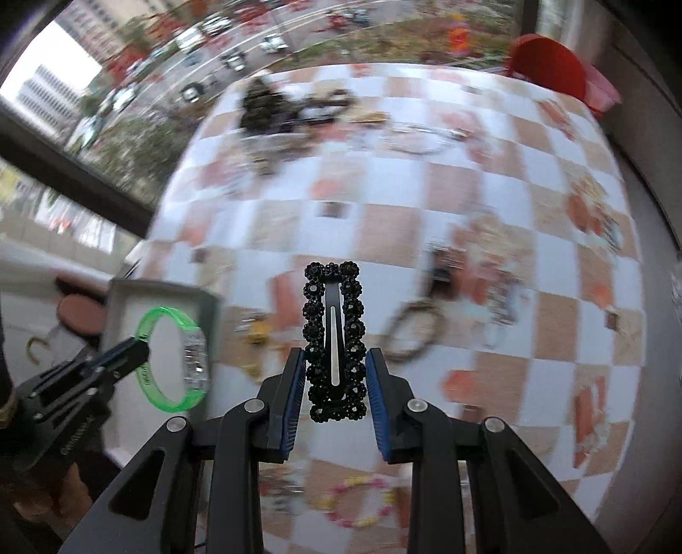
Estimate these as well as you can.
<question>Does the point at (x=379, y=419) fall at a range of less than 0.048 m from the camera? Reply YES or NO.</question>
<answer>NO</answer>
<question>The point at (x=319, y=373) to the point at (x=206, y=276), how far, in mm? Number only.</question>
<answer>238</answer>
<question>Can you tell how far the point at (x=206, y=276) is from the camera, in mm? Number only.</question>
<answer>298</answer>
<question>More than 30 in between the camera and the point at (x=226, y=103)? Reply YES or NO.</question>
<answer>NO</answer>
